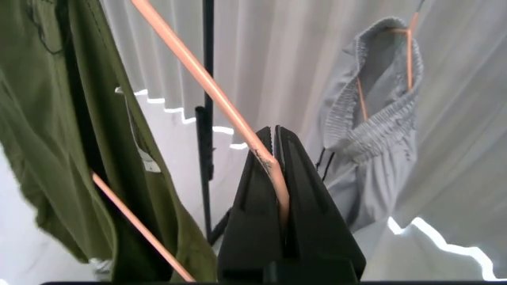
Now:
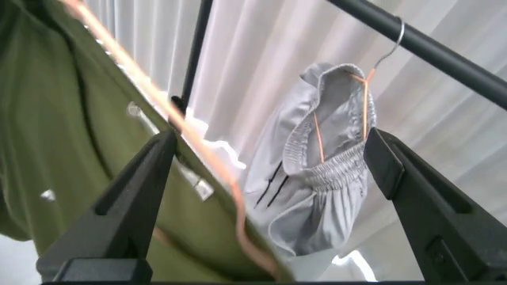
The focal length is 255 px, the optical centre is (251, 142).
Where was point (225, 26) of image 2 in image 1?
[226, 25]
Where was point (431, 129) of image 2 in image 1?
[477, 70]
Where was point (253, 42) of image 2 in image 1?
[259, 32]
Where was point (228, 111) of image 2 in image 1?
[249, 109]
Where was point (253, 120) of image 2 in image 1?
[277, 112]
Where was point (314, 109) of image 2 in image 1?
[356, 78]
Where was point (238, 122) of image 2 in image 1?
[262, 117]
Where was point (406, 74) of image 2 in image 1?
[434, 18]
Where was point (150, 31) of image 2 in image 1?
[154, 52]
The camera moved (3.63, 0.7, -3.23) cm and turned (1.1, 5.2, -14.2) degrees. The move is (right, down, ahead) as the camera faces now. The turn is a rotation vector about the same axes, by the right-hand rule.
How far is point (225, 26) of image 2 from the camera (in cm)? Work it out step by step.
Match in image 1: (226, 25)
Lens distortion: small
With the camera's turn undone = (226, 25) rotated by (-1.1, -5.2, 14.2) degrees = (232, 25)
Shift in x = 232 - 225 = 7 px, too small to triangulate
Depth by eye: about 119.4 cm
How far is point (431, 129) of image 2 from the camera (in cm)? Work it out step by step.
Match in image 1: (477, 70)
Lens distortion: too large to triangulate
Depth by eye: about 88.2 cm
